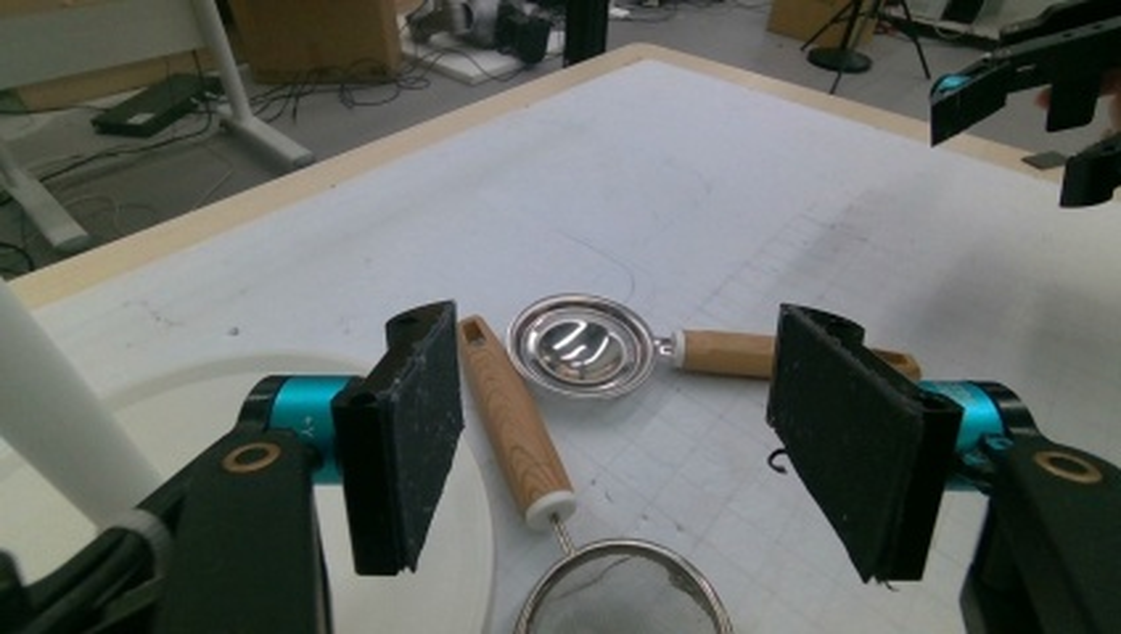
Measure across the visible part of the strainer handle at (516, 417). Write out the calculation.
Actual size ≈ 2.2 cm
Edge pixels: (488, 430), (536, 409)
Apparent size = √((536 − 488)² + (430 − 409)²) = 52 px
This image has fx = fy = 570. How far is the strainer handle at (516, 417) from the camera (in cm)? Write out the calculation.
Distance = focal length × actual size / apparent size = 570 × 2.2 / 52 = 24.1 cm
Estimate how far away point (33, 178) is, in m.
1.421
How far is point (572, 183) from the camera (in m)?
0.425
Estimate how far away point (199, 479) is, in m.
0.061
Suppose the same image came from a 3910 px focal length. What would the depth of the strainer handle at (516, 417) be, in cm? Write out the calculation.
Distance = focal length × actual size / apparent size = 3910 × 2.2 / 52 = 165.4 cm
